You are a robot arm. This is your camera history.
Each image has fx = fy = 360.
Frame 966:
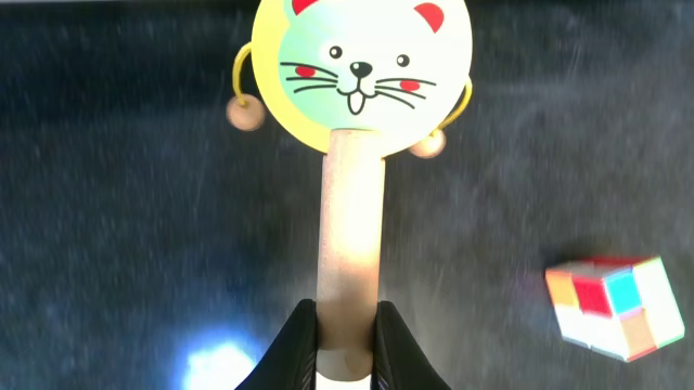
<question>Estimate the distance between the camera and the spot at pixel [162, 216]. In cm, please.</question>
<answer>about 22.0 centimeters</answer>
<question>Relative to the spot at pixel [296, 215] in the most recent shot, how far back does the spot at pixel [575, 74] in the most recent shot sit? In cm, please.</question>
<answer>about 6.9 centimeters</answer>
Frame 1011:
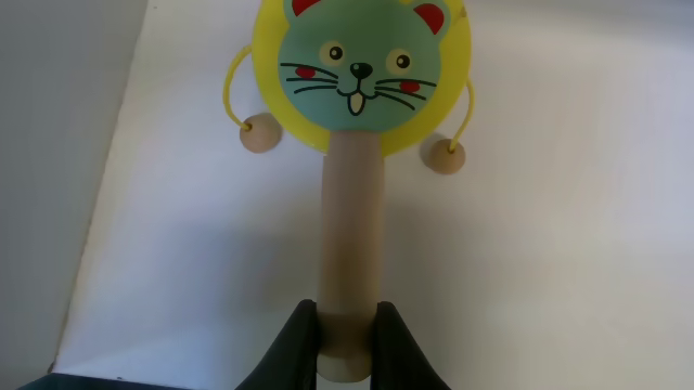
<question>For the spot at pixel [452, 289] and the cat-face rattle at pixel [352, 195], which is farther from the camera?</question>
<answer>the spot at pixel [452, 289]</answer>
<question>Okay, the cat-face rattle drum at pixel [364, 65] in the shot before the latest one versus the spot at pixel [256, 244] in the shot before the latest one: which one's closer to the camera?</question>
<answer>the cat-face rattle drum at pixel [364, 65] in the shot before the latest one</answer>
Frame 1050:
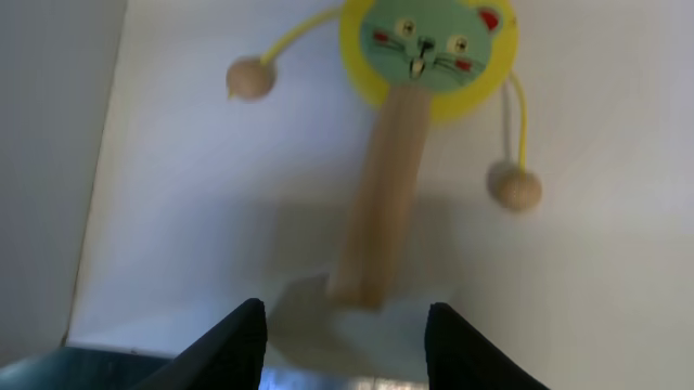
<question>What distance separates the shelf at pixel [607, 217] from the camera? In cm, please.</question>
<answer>about 9.9 centimeters</answer>
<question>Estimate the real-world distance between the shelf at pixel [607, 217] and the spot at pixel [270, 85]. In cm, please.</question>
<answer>about 10.3 centimeters</answer>
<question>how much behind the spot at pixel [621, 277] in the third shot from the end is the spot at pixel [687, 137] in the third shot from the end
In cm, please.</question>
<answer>about 9.6 centimeters</answer>
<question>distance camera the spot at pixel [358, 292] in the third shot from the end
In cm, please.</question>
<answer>about 8.6 centimeters</answer>
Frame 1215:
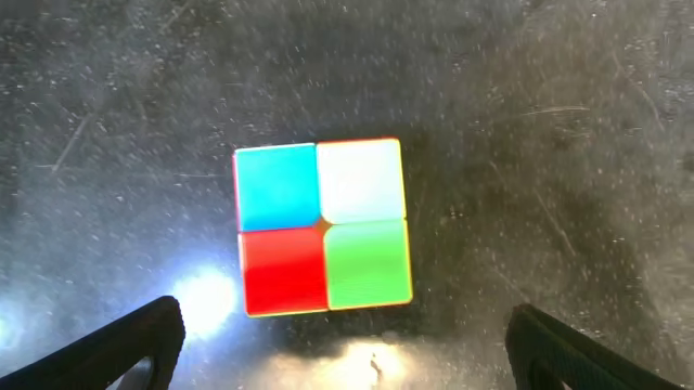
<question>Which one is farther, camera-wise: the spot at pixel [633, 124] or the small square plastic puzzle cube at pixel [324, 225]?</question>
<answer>the spot at pixel [633, 124]</answer>
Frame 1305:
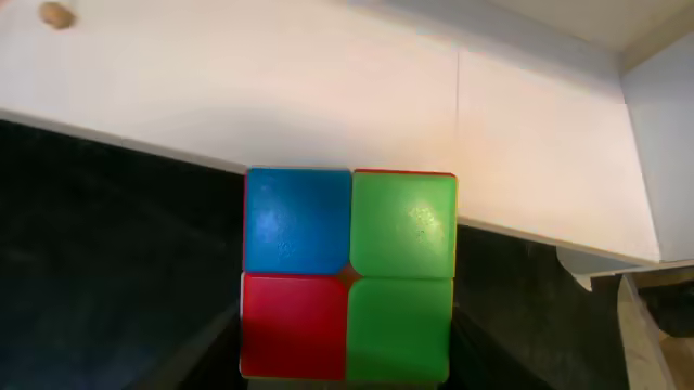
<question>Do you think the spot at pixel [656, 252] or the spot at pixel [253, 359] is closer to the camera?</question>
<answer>the spot at pixel [253, 359]</answer>
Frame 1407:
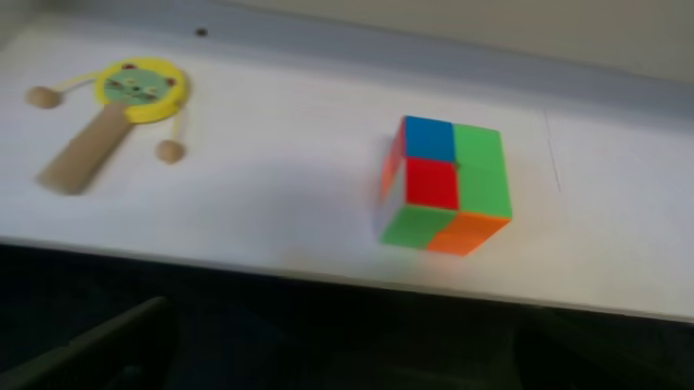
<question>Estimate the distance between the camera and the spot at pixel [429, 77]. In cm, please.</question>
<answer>about 26.9 centimeters</answer>
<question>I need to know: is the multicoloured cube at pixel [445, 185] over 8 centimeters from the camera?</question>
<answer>yes</answer>
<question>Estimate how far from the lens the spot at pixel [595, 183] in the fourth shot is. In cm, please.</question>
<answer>about 15.8 centimeters</answer>
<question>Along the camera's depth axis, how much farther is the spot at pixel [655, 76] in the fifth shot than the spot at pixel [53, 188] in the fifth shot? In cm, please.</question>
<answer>about 6.5 centimeters</answer>
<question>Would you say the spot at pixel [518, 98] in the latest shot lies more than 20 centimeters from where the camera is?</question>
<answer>yes</answer>
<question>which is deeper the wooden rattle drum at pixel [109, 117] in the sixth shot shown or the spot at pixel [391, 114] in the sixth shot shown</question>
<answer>the spot at pixel [391, 114] in the sixth shot shown</answer>
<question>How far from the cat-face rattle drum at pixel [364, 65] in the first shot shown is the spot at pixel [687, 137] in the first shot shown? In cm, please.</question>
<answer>about 38.8 centimeters</answer>
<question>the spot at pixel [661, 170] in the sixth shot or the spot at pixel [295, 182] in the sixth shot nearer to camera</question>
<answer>the spot at pixel [295, 182] in the sixth shot</answer>
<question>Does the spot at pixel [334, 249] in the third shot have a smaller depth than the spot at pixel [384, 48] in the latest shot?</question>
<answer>yes</answer>
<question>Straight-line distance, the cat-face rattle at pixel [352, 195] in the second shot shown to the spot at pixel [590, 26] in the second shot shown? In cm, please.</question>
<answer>about 12.2 centimeters</answer>
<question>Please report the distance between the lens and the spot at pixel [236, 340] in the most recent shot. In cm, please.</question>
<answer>about 24.4 centimeters</answer>
